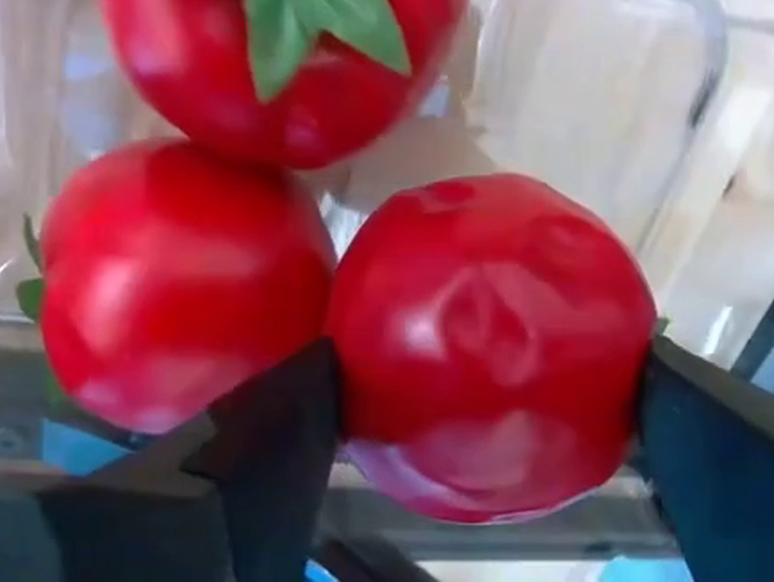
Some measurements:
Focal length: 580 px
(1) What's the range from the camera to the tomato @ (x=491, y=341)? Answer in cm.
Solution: Measured from the camera, the tomato @ (x=491, y=341) is 8.5 cm away.
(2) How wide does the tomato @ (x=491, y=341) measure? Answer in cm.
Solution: The tomato @ (x=491, y=341) is roughly 5.3 cm across.
